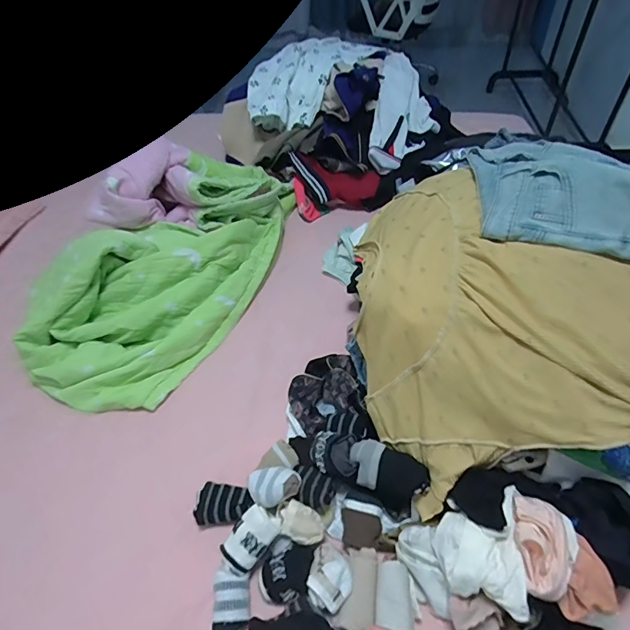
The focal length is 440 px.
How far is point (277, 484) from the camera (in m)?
0.655
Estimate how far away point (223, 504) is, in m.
0.720
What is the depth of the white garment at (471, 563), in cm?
60.9
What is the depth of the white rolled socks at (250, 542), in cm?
66.5
